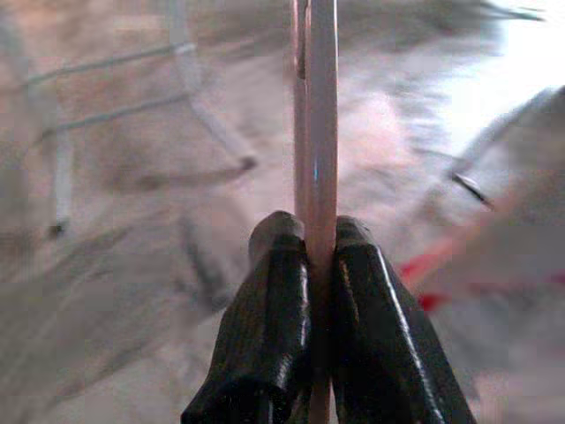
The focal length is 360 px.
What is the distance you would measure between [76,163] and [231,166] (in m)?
0.412

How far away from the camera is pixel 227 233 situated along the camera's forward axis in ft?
2.772

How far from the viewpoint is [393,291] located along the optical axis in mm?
63

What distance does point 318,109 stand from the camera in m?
0.076

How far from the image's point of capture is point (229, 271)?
808 millimetres

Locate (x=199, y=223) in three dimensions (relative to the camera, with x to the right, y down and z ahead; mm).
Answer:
(-199, 38, 857)

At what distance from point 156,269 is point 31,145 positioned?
0.529 metres

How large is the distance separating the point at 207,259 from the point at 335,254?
2.547 ft

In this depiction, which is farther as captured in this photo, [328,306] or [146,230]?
[146,230]

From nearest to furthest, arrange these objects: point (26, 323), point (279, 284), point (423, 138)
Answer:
point (279, 284) < point (26, 323) < point (423, 138)

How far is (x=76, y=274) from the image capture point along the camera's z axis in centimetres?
81.7

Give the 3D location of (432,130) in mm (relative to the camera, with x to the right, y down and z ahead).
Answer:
(436, -226, 1035)

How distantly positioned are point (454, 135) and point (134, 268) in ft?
3.047

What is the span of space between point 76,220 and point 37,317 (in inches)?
9.03

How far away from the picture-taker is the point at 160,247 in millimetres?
834

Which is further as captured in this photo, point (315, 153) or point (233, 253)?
point (233, 253)

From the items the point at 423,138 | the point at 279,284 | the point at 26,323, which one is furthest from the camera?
the point at 423,138

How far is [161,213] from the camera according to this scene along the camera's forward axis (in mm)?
870

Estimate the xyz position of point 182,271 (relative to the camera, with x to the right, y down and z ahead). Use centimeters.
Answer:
(-22.7, 14.4, 81.2)

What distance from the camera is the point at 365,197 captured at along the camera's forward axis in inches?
35.44

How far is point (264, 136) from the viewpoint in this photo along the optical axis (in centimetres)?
99.9

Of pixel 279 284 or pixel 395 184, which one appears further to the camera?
pixel 395 184

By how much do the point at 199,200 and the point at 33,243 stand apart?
1.312 ft
